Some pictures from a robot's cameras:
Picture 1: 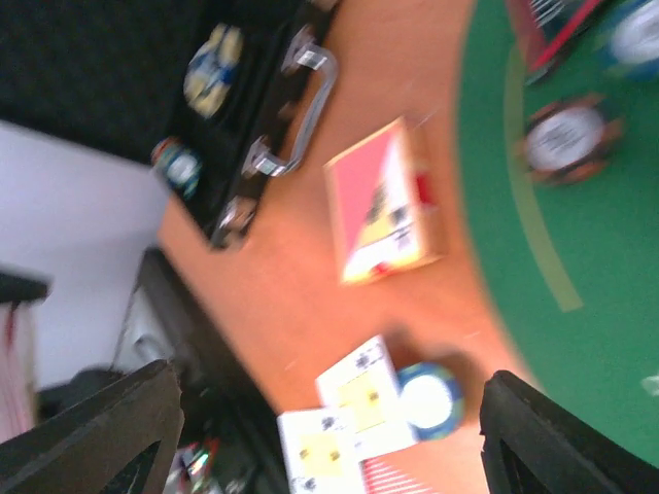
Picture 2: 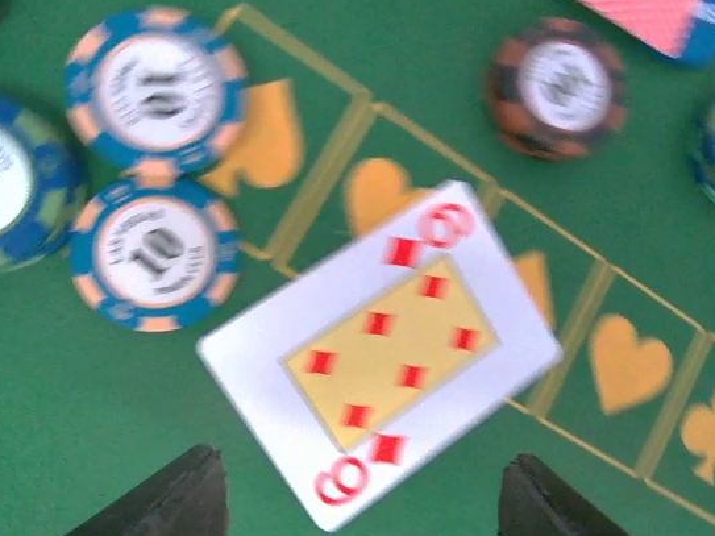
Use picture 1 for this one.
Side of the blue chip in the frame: right.
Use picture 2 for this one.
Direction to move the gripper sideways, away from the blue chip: right.
